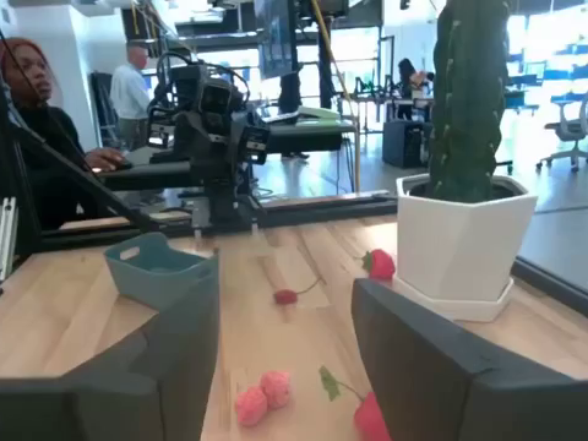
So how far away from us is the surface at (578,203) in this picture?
3.225 metres.
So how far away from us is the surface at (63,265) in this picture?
0.629 metres.
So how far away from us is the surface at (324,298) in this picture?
0.505 metres.
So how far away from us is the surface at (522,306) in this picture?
0.477 metres.
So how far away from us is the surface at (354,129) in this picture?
1.119 metres.
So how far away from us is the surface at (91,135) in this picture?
4.492 metres.
